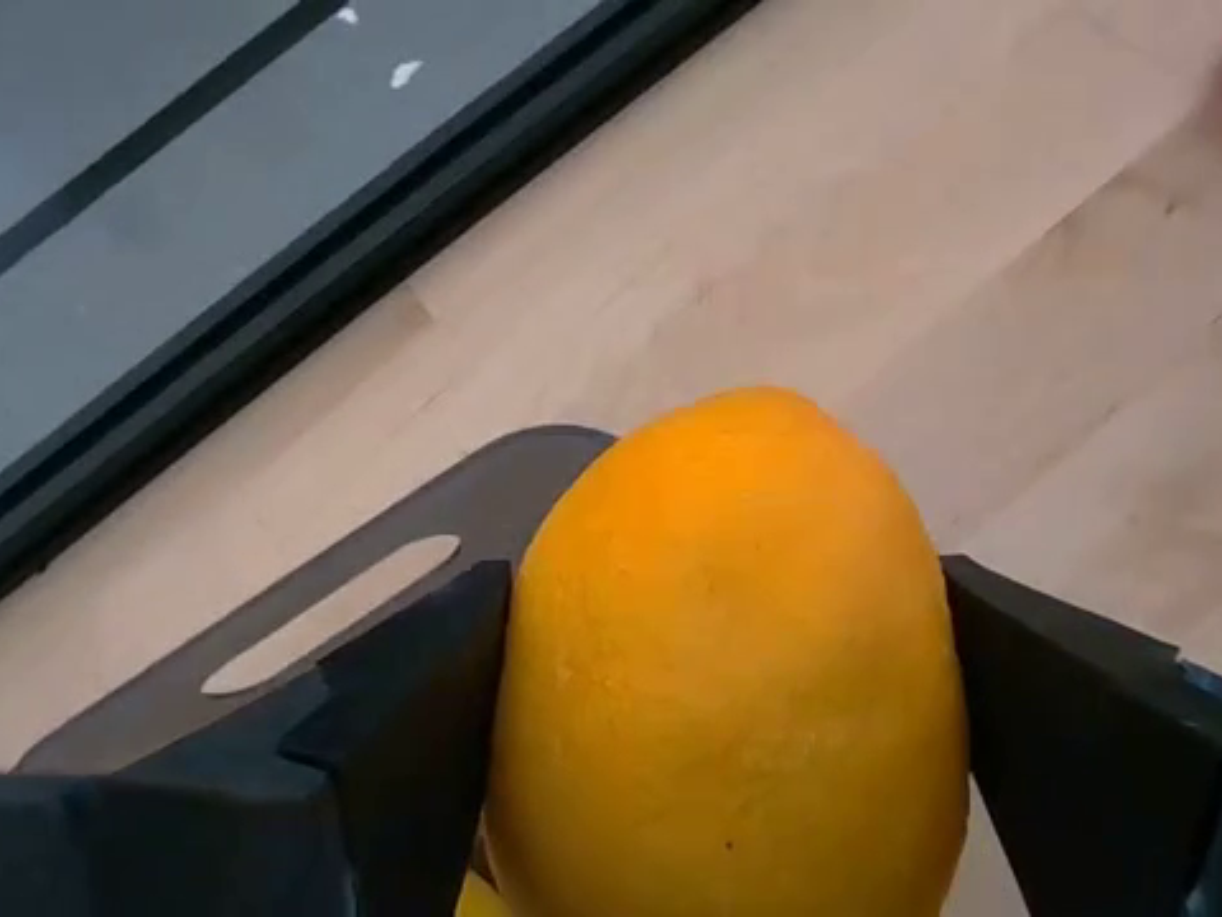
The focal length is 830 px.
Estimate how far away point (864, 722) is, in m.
0.079
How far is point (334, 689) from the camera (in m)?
0.070
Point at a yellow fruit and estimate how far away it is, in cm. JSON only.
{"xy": [731, 734], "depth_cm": 7.7}
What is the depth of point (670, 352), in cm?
22.7
